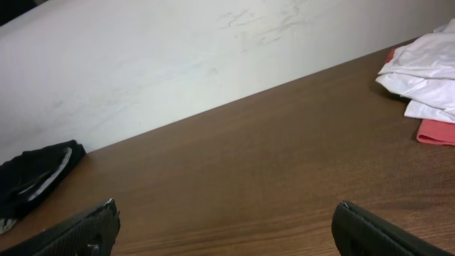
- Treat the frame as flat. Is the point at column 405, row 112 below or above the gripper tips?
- above
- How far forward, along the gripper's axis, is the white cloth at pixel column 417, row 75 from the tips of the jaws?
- about 29.2 centimetres
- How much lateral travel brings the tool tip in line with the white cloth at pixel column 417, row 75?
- right 30.1 centimetres
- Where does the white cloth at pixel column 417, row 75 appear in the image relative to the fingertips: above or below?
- above
